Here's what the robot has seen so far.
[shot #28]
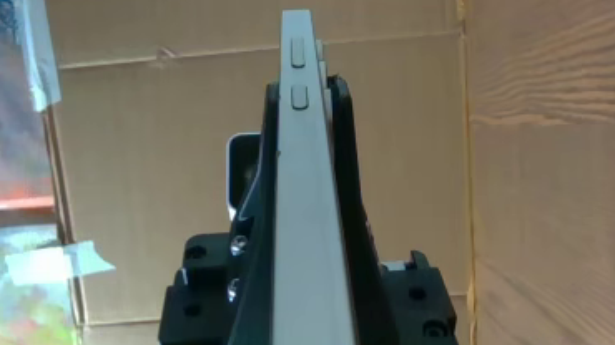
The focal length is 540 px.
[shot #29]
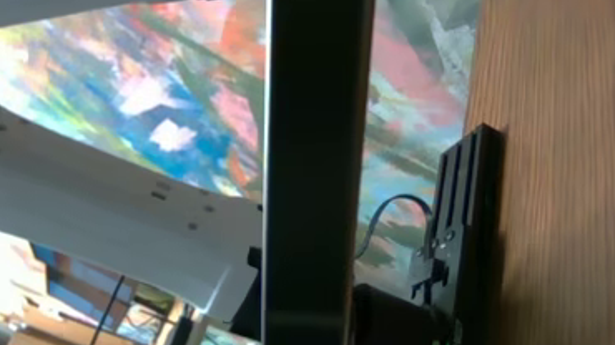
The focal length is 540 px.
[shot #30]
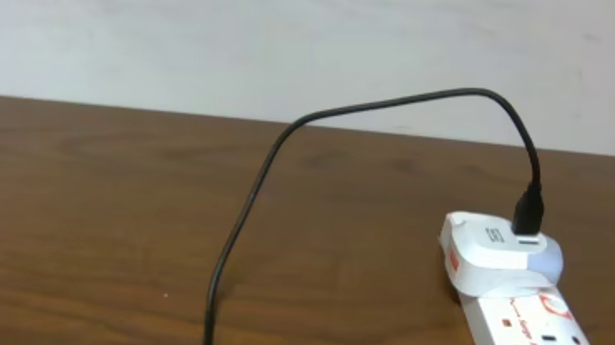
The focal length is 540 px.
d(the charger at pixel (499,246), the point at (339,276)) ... 11.3 cm
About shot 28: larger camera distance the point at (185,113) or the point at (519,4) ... the point at (185,113)
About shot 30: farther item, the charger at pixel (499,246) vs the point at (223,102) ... the point at (223,102)
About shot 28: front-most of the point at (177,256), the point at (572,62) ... the point at (572,62)
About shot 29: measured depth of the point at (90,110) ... 129.2 cm
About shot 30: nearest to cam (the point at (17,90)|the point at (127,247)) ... the point at (127,247)
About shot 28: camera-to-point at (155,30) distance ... 76.6 cm
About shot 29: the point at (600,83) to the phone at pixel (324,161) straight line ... 36.3 cm
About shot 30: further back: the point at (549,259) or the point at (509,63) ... the point at (509,63)
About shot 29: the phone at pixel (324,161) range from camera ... 6.8 cm
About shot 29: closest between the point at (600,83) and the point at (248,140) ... the point at (600,83)
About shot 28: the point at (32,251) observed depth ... 79.9 cm
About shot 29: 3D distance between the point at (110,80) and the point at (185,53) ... 23.3 cm
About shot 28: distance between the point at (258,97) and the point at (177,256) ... 26.3 cm
